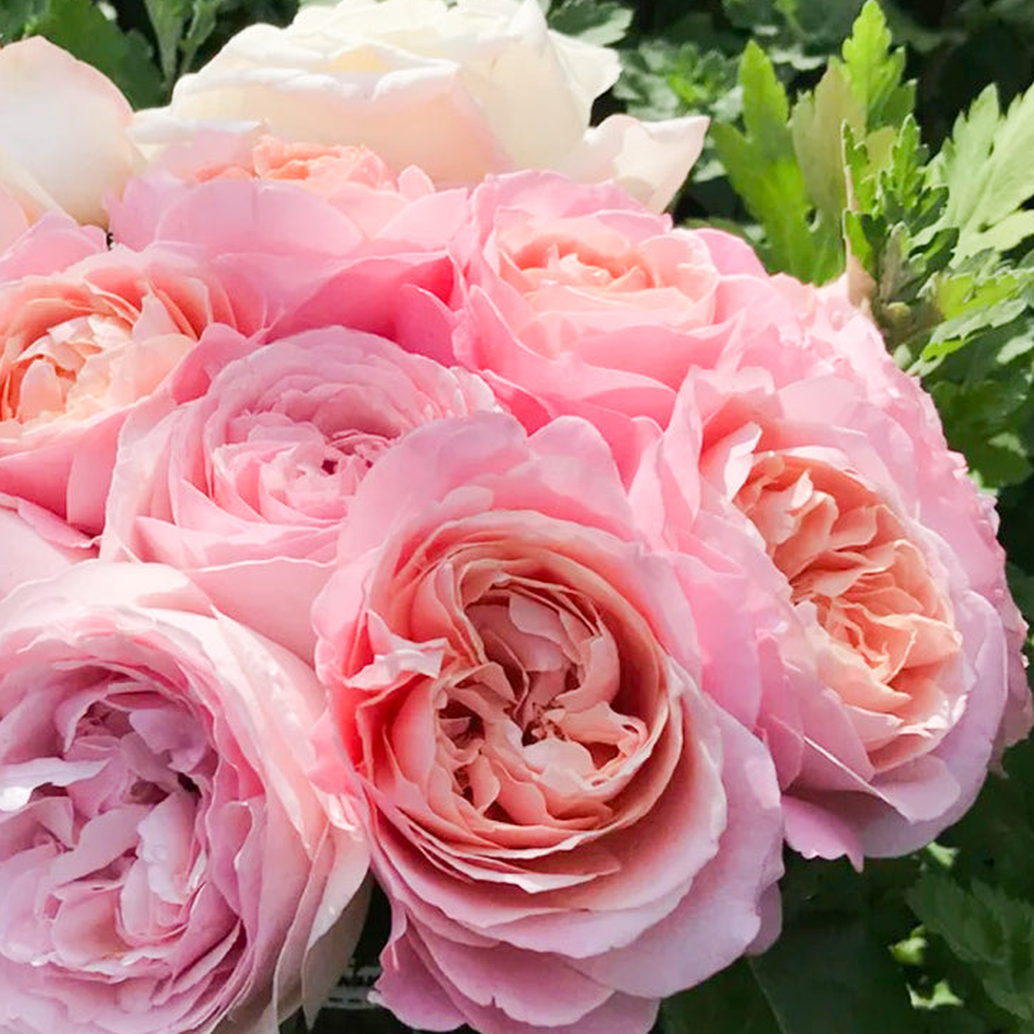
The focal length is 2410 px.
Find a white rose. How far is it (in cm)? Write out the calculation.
Position in the image: (433, 92)
Opposite edges: (188, 75), (703, 126)
Apparent span = √((703 − 188)² + (126 − 75)²) = 518 px
Physical span ≈ 10.4 cm
Distance from the camera = focal length × physical span / apparent span = 2410 × 10.4 / 518 = 48.4 cm
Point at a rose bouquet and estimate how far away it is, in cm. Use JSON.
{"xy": [347, 553], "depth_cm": 41.1}
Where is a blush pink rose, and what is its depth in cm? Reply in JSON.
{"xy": [544, 745], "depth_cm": 41.1}
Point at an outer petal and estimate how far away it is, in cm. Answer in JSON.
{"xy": [32, 119], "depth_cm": 48.2}
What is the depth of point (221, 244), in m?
0.45
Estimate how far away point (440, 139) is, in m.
0.48
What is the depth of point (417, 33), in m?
0.49
